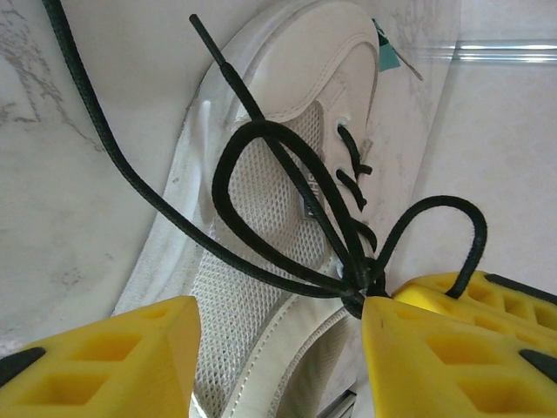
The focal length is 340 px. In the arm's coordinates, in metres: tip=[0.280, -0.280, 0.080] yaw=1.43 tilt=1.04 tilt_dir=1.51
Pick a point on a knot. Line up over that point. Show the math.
Knot: pixel (357, 286)
Spot straight below the gripper: (122, 244)
Error right in the picture ≈ 0.027 m
Error up in the picture ≈ -0.003 m
Picture right, in the arm's axes = (cos(yaw), sin(yaw)) = (cos(1.43), sin(1.43)) = (0.140, 0.990)
Picture up, in the arm's axes = (-sin(yaw), cos(yaw)) = (-0.990, 0.140)
Move = error right · picture right + error up · picture up = 0.027 · (0.140, 0.990) + (-0.003) · (-0.990, 0.140) = (0.007, 0.026) m
New position = tip + move = (0.280, -0.280) + (0.007, 0.026) = (0.287, -0.254) m
Distance to move = √(0.007² + 0.026²) = 0.027 m
Lined up before the move (within 0.02 m)? 0.027 ≥ 0.02, so no
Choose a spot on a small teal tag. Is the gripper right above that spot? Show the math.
Small teal tag: pixel (385, 54)
Spot straight below the gripper: (122, 244)
Error right in the picture ≈ 0.245 m
Error up in the picture ≈ 0.061 m
Picture right, in the arm's axes = (cos(yaw), sin(yaw)) = (cos(1.43), sin(1.43)) = (0.140, 0.990)
Picture up, in the arm's axes = (-sin(yaw), cos(yaw)) = (-0.990, 0.140)
Move = error right · picture right + error up · picture up = 0.245 · (0.140, 0.990) + 0.061 · (-0.990, 0.140) = (-0.026, 0.251) m
New position = tip + move = (0.280, -0.280) + (-0.026, 0.251) = (0.254, -0.029) m
Distance to move = √((-0.026)² + 0.251²) = 0.252 m
Lined up (within 0.02 m)? 0.252 ≥ 0.02, so no
